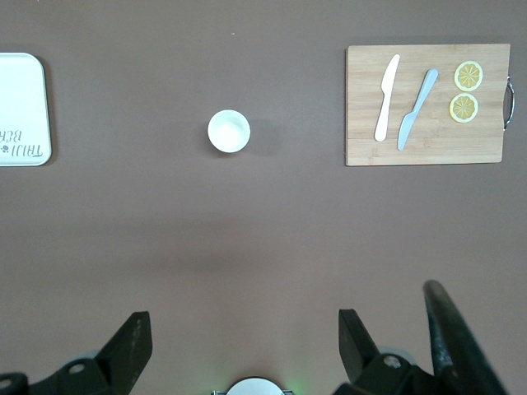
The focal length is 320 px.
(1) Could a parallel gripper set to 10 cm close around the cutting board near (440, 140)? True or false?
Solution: false
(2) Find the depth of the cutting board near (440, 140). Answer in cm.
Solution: 67
